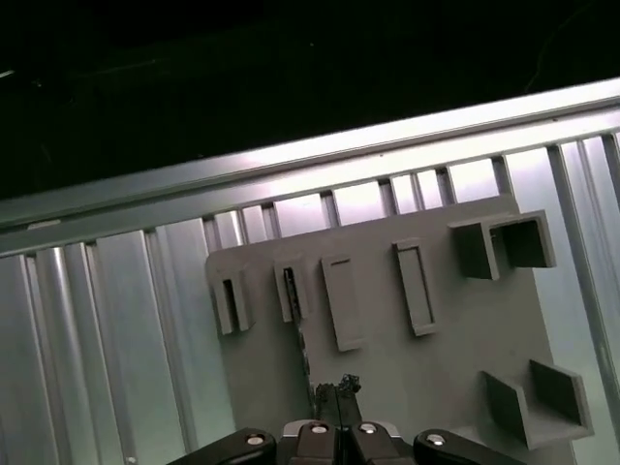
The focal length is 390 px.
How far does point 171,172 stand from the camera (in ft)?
0.821

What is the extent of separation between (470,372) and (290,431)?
0.175 m

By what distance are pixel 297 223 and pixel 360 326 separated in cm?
7.7

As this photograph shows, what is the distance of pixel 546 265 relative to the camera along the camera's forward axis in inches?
8.39

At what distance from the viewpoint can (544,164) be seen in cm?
25.9

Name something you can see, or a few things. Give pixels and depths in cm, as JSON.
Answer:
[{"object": "memory stick", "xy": [299, 339], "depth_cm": 23.5}, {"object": "grey holder tray", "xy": [464, 339], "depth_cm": 24.5}]

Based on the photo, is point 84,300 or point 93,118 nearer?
point 84,300

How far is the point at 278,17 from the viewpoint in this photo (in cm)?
104.1

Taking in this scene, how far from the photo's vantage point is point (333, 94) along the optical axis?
3.334 ft

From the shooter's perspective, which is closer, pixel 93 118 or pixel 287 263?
pixel 287 263

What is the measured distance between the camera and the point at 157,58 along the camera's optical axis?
101.3 centimetres

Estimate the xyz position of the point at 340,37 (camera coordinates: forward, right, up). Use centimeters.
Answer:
(104.3, 8.7, 54.8)

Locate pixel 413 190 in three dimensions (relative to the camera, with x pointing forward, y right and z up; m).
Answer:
(0.256, 0.070, 0.032)

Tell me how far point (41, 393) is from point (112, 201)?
13.1cm

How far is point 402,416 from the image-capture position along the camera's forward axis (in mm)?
243

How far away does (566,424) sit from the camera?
0.212m

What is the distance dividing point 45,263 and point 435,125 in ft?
0.895

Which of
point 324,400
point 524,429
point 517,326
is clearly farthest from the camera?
point 517,326
